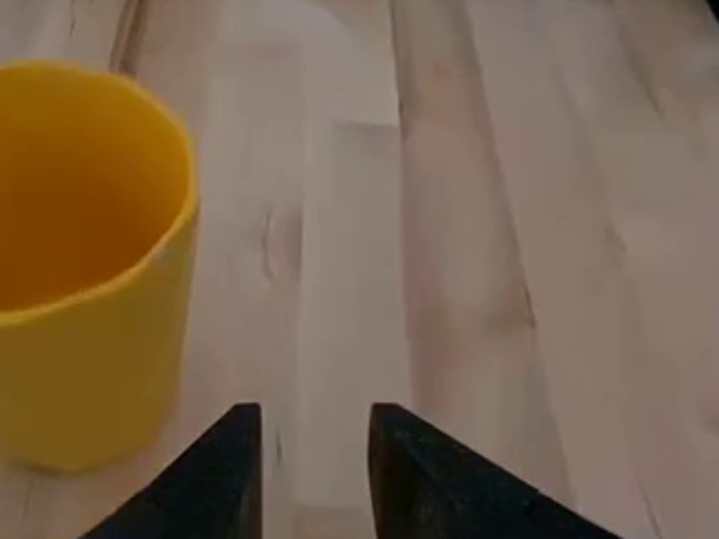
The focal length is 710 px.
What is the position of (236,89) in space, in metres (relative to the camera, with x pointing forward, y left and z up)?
(0.352, 0.061, 0.089)

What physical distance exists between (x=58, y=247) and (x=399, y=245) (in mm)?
139

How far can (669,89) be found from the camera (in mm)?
403

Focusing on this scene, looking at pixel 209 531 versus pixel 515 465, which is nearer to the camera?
pixel 209 531

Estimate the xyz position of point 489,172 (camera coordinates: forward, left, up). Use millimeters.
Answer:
(338, -57, 43)

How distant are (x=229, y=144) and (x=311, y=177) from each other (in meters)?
0.04

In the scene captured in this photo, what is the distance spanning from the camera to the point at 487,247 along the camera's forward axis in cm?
30.7

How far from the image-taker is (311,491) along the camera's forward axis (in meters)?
0.22

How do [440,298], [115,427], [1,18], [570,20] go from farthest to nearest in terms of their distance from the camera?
1. [570,20]
2. [1,18]
3. [440,298]
4. [115,427]

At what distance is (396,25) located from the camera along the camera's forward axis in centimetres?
40.8

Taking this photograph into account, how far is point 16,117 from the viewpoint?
18.8 centimetres

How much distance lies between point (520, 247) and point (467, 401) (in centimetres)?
8.3

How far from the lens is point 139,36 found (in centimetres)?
37.0

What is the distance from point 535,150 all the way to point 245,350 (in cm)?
18.0

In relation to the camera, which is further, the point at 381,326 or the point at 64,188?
the point at 381,326

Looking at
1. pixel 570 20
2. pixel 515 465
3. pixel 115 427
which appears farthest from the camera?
pixel 570 20

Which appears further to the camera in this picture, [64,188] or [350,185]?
[350,185]

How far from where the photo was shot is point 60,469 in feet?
0.69

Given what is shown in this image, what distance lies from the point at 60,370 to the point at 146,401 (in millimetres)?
45

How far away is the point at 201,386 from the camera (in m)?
0.24

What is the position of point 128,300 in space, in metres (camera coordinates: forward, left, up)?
(0.155, 0.052, -0.007)

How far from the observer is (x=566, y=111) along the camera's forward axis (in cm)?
37.7

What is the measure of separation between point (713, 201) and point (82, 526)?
303 mm
